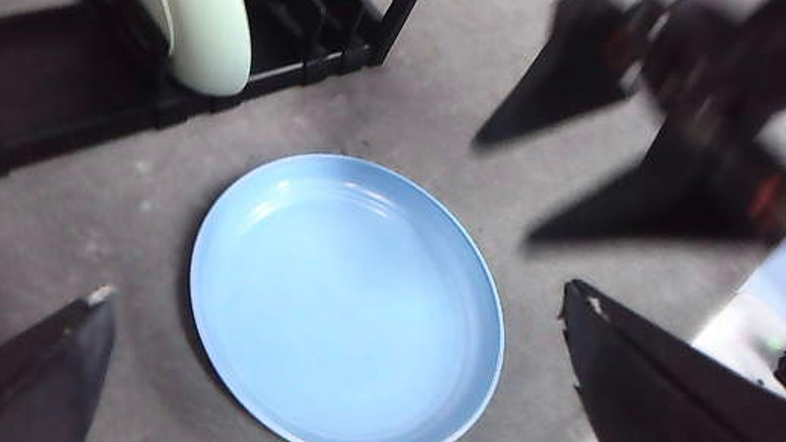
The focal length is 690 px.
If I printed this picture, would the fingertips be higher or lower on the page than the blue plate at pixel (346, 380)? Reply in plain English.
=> In the picture, the fingertips appear higher than the blue plate at pixel (346, 380).
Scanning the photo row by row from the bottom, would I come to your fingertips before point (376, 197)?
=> Yes.
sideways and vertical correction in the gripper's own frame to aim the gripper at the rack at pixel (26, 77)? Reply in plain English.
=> The sideways and vertical offset from the gripper's axis to the rack at pixel (26, 77) is 20.9 cm left and 5.1 cm down.
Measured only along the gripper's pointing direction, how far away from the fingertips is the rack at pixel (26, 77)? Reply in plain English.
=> In the gripper's forward direction, the gap from the tips to the rack at pixel (26, 77) measures 33.7 cm.
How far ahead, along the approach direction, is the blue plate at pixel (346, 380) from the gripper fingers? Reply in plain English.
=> Along where the gripper points, the separation between its tips and the blue plate at pixel (346, 380) is 22.1 cm.
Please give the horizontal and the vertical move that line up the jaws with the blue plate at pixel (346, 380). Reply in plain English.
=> Pointing the fingers straight at the blue plate at pixel (346, 380) calls for a shift of 0.2 cm right and 20.1 cm down.
